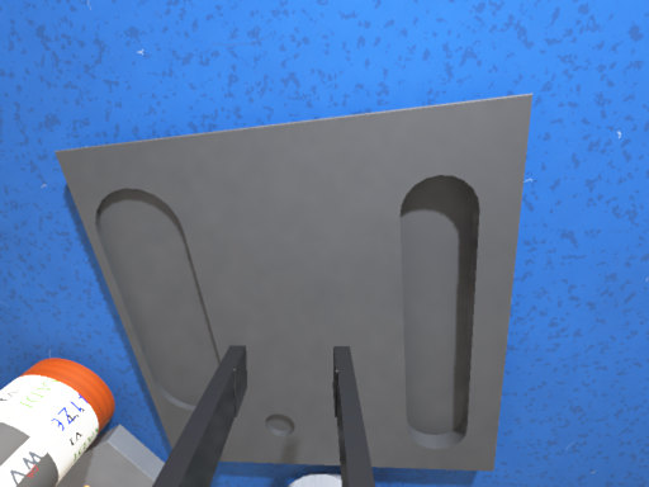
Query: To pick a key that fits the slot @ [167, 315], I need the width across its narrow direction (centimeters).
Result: About 4 centimeters
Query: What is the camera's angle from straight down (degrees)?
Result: About 23 degrees
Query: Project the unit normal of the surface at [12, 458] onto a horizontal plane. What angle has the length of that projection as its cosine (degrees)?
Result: About 0 degrees
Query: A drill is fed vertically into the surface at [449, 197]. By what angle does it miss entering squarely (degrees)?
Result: About 0 degrees
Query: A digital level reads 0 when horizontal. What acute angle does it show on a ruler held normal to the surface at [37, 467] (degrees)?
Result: About 0 degrees
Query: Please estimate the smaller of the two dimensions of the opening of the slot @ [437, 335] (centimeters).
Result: About 3 centimeters
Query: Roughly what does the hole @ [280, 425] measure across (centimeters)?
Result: About 2 centimeters
